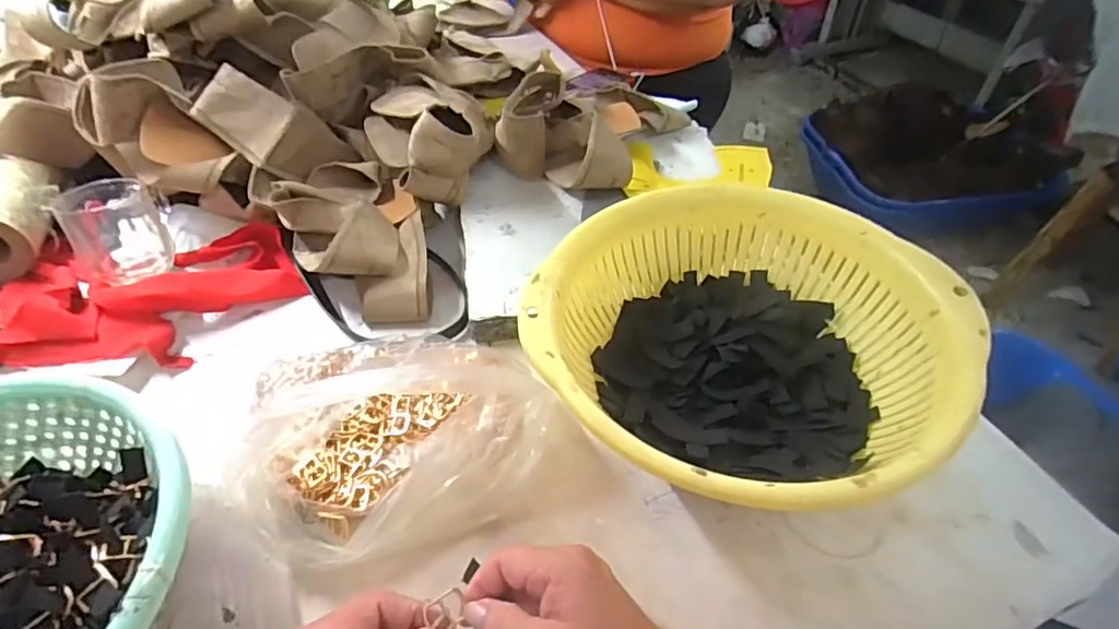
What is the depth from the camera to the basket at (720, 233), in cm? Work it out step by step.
Opposite edges: (519, 341), (989, 341)
True span parallel to the image plane ≈ 34.3 cm
Apparent span = 989 − 519 = 470 px
Focal length ≈ 610 px
Distance from the camera = focal length × true span ÷ apparent span = 610 × 34.3 ÷ 470 = 44.5 cm
